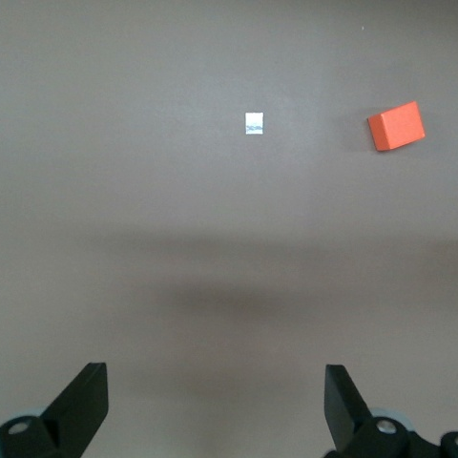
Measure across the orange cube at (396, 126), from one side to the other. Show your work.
Physical size: about 5.0 cm
Opposite edges: (390, 109), (403, 145)
Apparent size = sqrt((403 - 390)^2 + (145 - 109)^2) = 38 px
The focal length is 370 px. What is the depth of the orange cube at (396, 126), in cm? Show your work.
Depth = focal length * physical size / apparent size = 370 * 5.0 / 38 = 48.7 cm
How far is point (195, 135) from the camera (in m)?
0.524
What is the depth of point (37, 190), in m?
0.533
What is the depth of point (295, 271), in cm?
56.1
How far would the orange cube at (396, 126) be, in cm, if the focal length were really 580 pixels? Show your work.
Depth = focal length * physical size / apparent size = 580 * 5.0 / 38 = 76.3 cm
